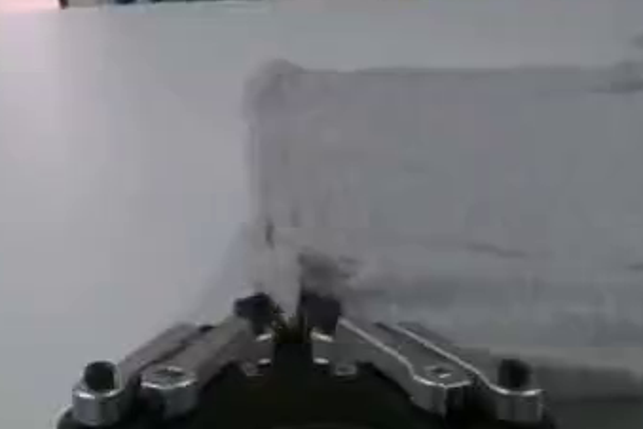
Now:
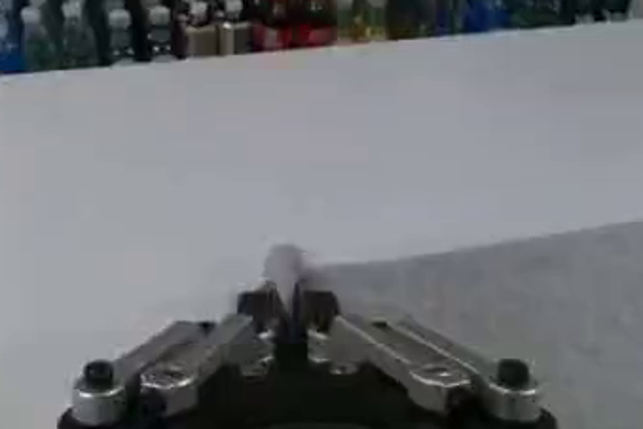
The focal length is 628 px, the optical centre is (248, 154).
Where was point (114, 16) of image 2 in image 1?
out of view
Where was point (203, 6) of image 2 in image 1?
out of view
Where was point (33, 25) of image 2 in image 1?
out of view
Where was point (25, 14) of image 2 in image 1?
out of view
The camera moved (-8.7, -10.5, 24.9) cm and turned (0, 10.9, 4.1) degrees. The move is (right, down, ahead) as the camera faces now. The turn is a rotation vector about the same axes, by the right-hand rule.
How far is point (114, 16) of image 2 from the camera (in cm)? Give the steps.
Match in image 1: out of view, so can't triangulate
Estimated depth ≈ 112.1 cm
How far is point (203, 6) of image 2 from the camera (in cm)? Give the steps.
Match in image 1: out of view, so can't triangulate
Estimated depth ≈ 115.7 cm
